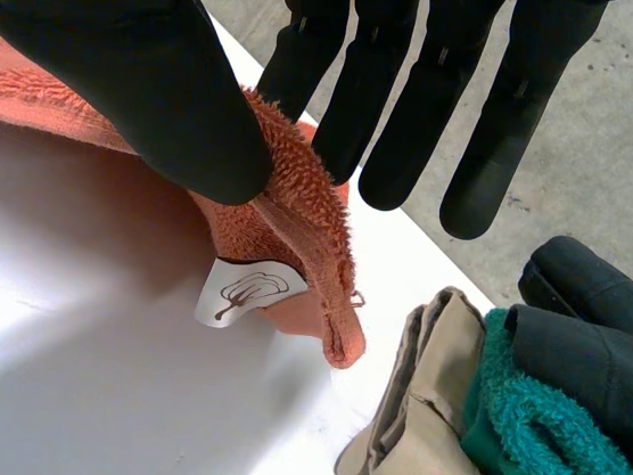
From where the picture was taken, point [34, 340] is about 15.0 cm away.
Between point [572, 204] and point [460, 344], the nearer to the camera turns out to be point [460, 344].
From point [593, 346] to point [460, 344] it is 11.1 cm.
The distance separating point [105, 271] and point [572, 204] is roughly 51.1 cm.
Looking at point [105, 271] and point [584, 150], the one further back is point [584, 150].
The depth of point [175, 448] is 16.0 cm.
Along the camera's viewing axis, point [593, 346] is 17.3 cm out.
